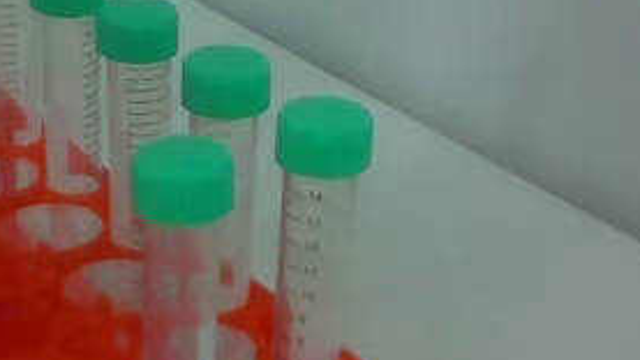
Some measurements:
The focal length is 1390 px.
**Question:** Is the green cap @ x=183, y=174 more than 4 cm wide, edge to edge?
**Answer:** no

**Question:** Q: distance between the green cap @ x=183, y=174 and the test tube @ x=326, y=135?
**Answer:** Estimated: 3.7 cm.

